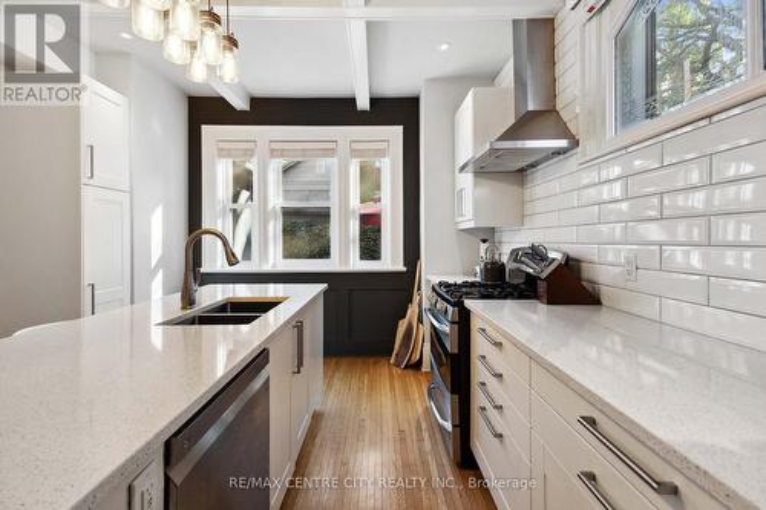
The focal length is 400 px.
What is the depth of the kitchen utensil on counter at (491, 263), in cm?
280.9
